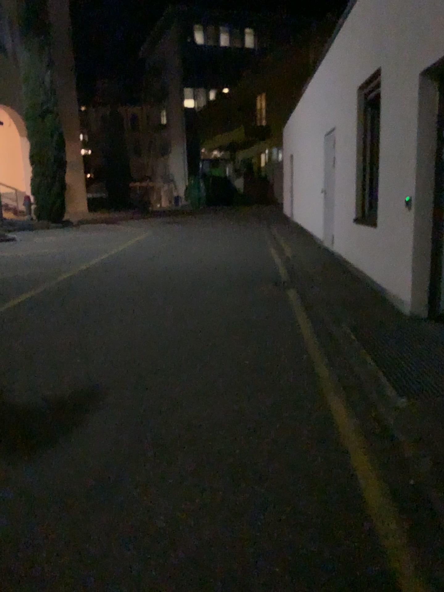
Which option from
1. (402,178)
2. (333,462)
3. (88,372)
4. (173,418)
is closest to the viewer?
(333,462)

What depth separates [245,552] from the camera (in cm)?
182

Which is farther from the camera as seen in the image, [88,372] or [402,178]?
[402,178]

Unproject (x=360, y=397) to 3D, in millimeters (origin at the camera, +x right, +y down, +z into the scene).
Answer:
(899, 696, 3119)

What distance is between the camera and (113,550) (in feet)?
6.04

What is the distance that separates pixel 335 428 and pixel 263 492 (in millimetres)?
704

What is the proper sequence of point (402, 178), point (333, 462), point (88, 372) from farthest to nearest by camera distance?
point (402, 178)
point (88, 372)
point (333, 462)

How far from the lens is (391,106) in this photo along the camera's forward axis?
15.2ft

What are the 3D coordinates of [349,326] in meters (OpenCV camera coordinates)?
(1.16, 0.33, 4.40)

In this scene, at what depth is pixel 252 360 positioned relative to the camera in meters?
3.74

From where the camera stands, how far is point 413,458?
2391 mm

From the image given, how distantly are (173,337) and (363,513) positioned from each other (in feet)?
8.25

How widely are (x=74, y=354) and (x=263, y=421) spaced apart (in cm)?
183

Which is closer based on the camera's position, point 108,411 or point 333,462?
point 333,462

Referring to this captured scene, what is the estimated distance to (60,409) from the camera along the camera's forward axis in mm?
2994

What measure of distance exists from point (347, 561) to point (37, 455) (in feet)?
5.19

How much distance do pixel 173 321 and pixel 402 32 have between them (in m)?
3.37

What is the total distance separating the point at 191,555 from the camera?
181cm

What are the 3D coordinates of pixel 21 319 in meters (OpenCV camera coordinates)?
(-2.00, 0.30, 4.84)

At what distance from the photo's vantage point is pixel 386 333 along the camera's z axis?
4.14 metres

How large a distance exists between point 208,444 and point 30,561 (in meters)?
1.04

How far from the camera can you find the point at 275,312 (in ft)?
16.1
